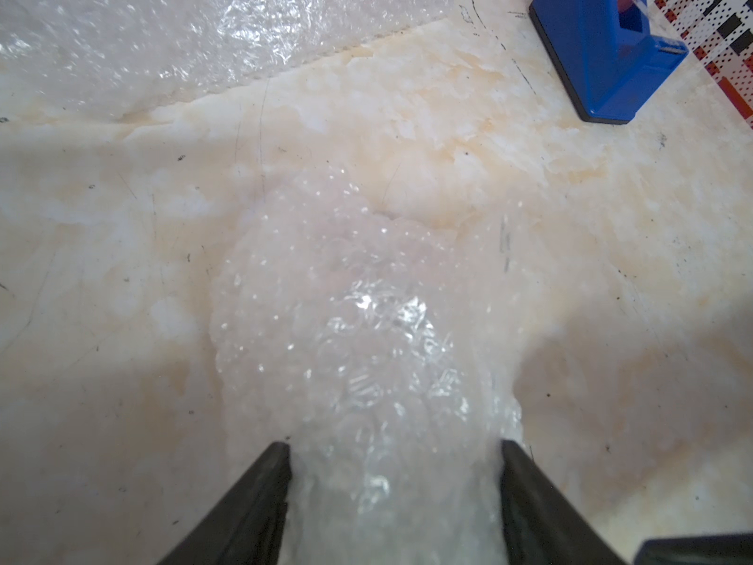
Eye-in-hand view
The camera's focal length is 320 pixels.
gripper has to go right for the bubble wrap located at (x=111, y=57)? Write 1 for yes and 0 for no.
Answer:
0
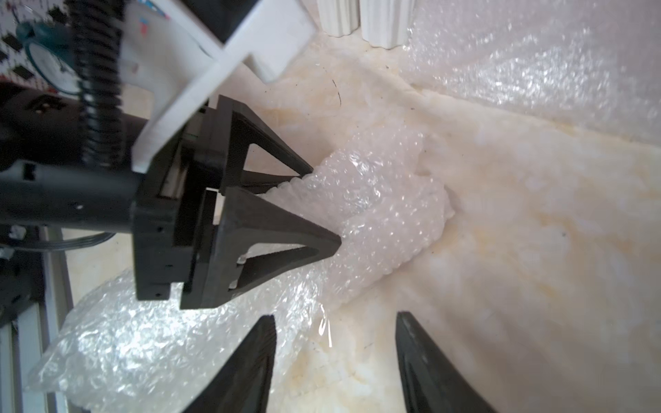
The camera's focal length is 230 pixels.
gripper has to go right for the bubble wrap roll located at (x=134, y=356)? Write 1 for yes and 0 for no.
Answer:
0
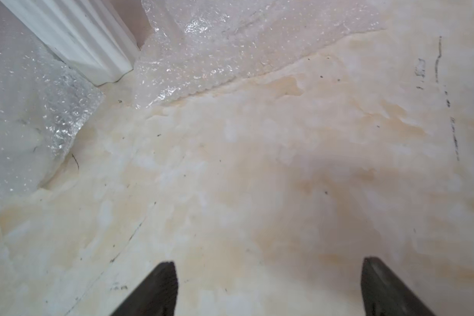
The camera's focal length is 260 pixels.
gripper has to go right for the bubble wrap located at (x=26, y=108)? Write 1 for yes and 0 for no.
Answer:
0
